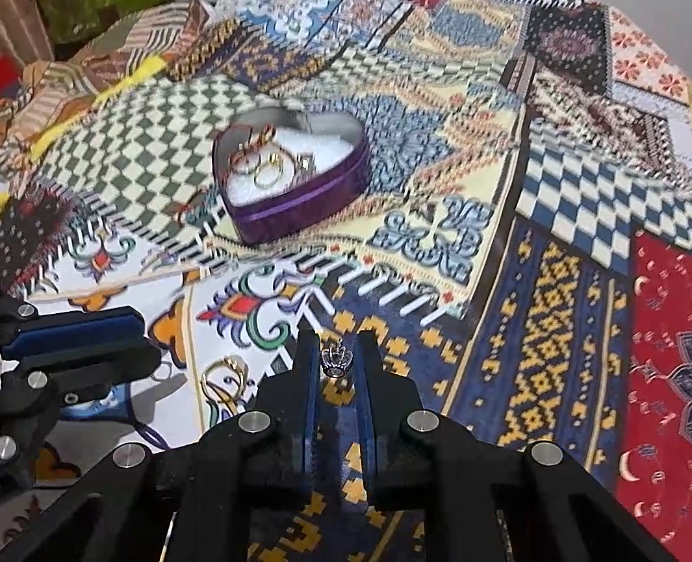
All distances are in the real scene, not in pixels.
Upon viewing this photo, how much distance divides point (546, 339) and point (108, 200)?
0.298 metres

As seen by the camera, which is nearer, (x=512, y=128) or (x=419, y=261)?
(x=419, y=261)

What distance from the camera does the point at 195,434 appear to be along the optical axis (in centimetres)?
13.8

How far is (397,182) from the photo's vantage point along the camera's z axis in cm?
23.6

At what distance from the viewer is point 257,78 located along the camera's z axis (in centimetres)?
37.0

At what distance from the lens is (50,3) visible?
96.4 centimetres

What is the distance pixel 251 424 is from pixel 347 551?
69 millimetres

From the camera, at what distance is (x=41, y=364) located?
10.0 centimetres

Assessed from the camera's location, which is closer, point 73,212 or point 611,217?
point 611,217

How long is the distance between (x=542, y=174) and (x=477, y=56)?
307 mm

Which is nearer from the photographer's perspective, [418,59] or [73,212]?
[73,212]

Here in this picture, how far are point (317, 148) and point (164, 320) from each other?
13.8cm

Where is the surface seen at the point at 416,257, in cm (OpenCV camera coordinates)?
(3.2, -1.0, 18.2)

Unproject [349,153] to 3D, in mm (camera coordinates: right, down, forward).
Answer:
(2, -72, 220)

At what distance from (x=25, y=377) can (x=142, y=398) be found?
0.057 m

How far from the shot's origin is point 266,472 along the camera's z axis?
6.9 centimetres

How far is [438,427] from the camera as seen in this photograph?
7.9cm

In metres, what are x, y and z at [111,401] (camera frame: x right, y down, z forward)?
(-0.097, 0.052, 0.142)

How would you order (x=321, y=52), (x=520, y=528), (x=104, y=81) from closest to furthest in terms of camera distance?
(x=520, y=528) < (x=321, y=52) < (x=104, y=81)

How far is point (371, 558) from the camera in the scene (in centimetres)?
10.7

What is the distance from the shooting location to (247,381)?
15.3cm

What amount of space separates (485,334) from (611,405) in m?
0.073

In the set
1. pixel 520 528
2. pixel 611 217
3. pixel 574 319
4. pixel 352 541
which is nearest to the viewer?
pixel 520 528
